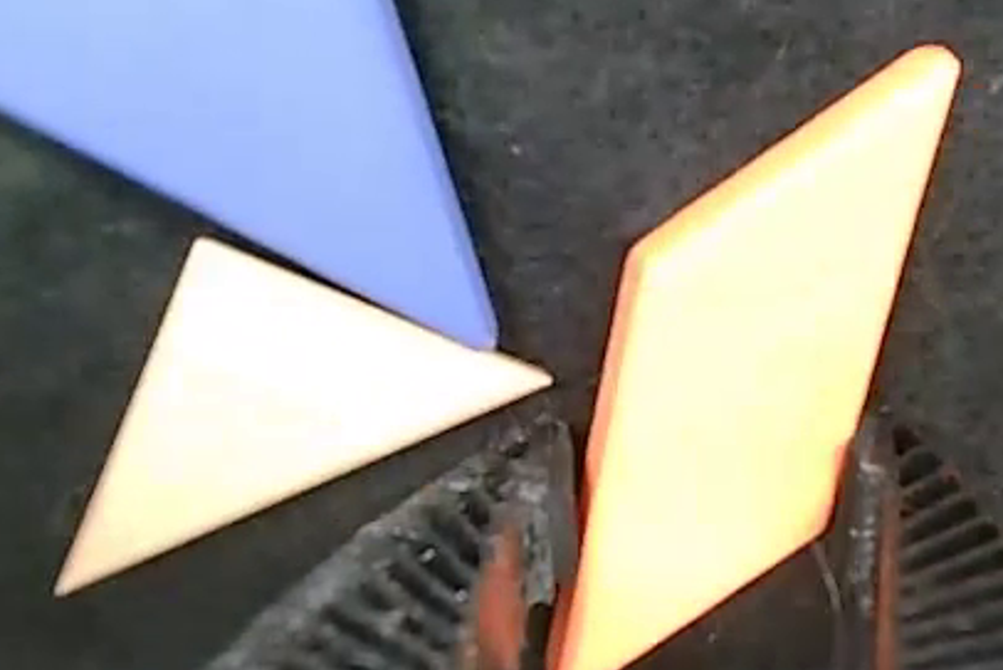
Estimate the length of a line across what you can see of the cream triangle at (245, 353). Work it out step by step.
True span ≈ 2.7 cm
Endpoints: (197, 241), (305, 491)
Span in the image = √((305 − 197)² + (491 − 241)²) = 272 px
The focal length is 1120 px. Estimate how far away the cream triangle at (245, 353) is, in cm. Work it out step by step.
Depth = focal length × true span ÷ span in the image = 1120 × 2.7 ÷ 272 = 11.1 cm
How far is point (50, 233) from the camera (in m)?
0.107
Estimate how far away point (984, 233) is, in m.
0.122
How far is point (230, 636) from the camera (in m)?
0.122
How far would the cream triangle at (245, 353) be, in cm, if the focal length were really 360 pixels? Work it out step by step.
Depth = focal length × true span ÷ span in the image = 360 × 2.7 ÷ 272 = 3.6 cm
